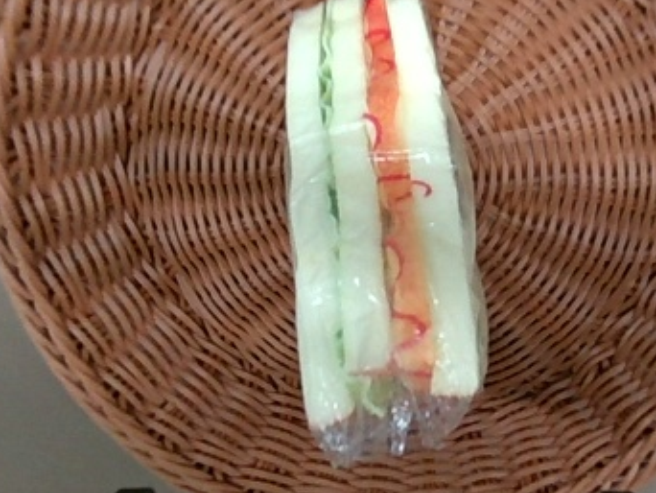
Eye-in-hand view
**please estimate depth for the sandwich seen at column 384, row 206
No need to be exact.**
About 0.22 m from the camera.

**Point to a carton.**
I can't spot any carton.

